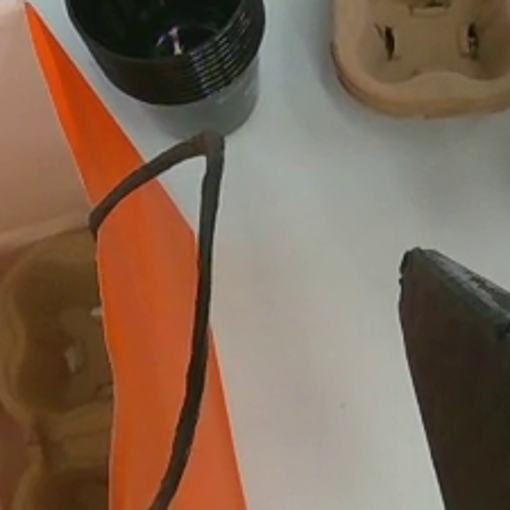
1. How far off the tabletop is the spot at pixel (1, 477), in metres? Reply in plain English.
Its height is 0.049 m.
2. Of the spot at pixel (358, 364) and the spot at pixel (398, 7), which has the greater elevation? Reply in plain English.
It's the spot at pixel (398, 7).
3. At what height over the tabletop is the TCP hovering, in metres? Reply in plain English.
I'd estimate 0.343 m.
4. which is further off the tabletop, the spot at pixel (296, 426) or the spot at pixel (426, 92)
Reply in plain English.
It's the spot at pixel (426, 92).
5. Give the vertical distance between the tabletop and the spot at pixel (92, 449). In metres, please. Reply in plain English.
It's 0.042 m up.
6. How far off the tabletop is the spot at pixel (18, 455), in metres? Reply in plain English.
It's 0.047 m up.
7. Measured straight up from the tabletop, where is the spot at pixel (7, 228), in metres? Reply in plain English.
Its height is 0.055 m.
